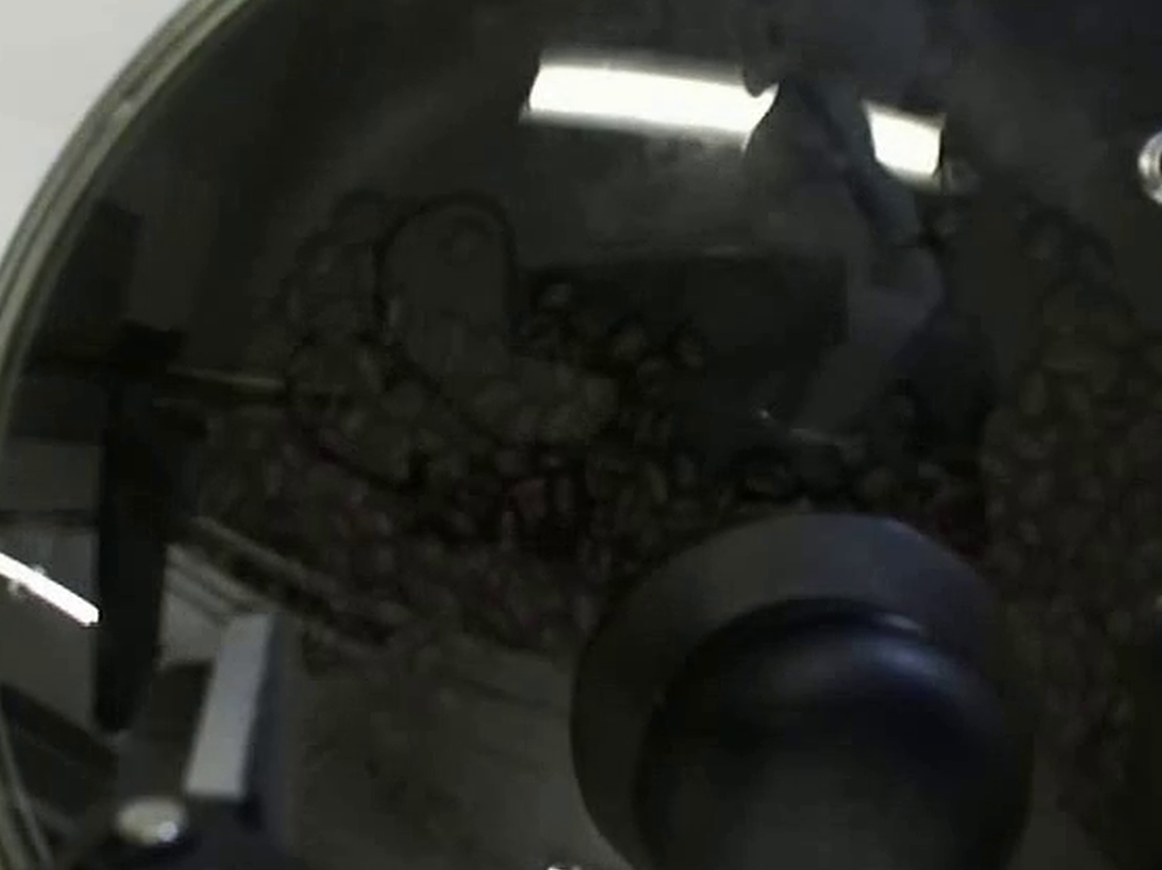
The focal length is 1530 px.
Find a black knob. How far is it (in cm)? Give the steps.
Pixel: (802, 727)
Opposite edges: (585, 796), (1014, 692)
Size in the image = √((1014 - 585)² + (796 - 692)²) = 441 px
Physical size ≈ 5.5 cm
Depth = focal length · physical size / size in the image = 1530 · 5.5 / 441 = 19.1 cm
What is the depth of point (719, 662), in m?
0.186
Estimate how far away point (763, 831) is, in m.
0.184
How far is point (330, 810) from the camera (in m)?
0.334
